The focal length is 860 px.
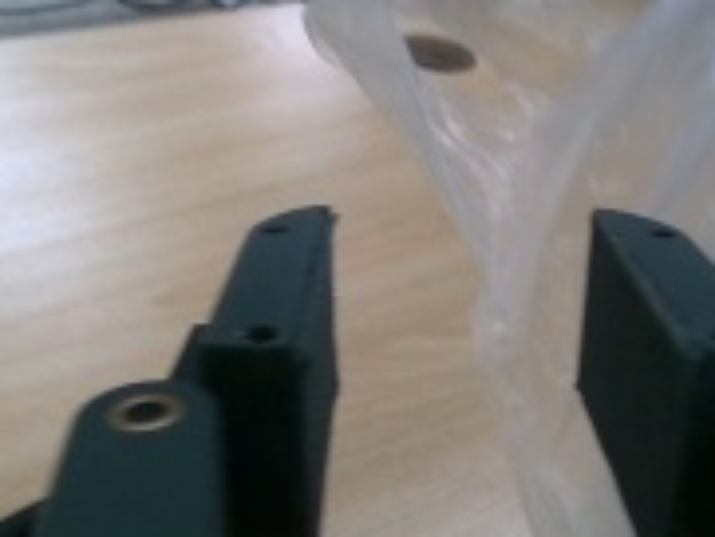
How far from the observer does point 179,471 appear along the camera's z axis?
6.9 centimetres

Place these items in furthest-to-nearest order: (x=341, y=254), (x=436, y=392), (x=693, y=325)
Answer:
(x=341, y=254), (x=436, y=392), (x=693, y=325)

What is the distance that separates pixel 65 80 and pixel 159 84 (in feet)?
0.137

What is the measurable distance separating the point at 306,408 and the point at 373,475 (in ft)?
0.549

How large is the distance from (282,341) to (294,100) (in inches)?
13.82

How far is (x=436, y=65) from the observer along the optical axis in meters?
0.483

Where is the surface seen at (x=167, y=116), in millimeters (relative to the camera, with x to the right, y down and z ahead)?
(-84, -67, 391)

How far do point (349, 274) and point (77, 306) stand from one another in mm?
95

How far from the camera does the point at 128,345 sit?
0.275m

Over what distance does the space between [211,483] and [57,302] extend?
0.236 m

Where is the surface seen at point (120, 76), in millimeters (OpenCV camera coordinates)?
(-111, -90, 416)

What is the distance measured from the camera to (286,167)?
0.370 m

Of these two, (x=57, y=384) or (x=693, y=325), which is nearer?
(x=693, y=325)

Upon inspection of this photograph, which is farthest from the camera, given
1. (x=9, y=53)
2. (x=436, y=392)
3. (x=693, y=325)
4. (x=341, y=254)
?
(x=9, y=53)

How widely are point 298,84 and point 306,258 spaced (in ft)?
1.139

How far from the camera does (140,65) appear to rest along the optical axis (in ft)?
1.404

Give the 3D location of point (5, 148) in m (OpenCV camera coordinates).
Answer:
(-0.140, -0.048, 0.355)

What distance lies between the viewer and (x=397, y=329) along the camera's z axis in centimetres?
29.6

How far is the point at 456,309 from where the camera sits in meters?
0.309

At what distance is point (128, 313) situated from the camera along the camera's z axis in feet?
0.941

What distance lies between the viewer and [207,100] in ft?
1.341

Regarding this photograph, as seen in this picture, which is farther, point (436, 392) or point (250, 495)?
point (436, 392)
